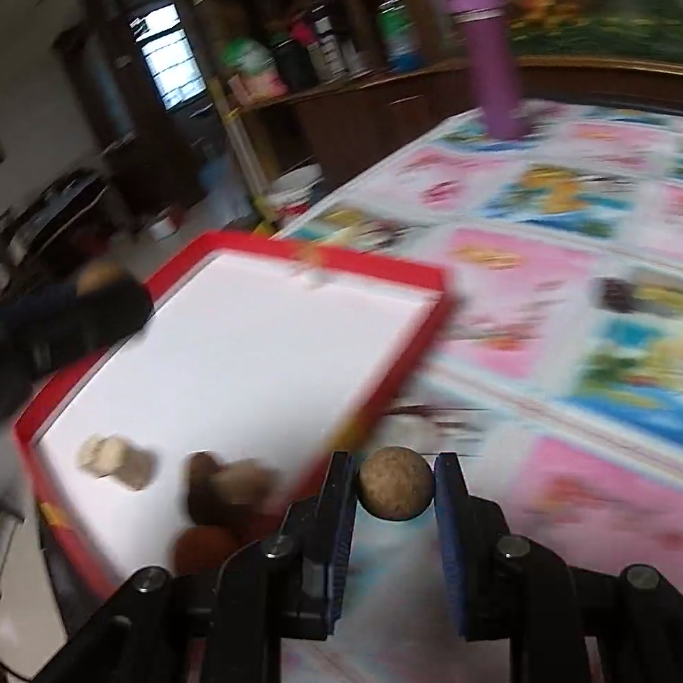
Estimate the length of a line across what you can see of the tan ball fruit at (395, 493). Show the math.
Actual span ≈ 2.1 cm
Edges: (395, 446), (395, 522)
Apparent span = 522 - 446 = 76 px
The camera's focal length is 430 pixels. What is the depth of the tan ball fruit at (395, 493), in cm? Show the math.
Depth = focal length × actual span / apparent span = 430 × 2.1 / 76 = 11.9 cm
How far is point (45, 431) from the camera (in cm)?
26.9
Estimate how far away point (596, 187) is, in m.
0.340
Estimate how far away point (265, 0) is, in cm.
151.6
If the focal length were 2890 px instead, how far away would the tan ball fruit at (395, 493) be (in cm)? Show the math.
Depth = focal length × actual span / apparent span = 2890 × 2.1 / 76 = 79.9 cm
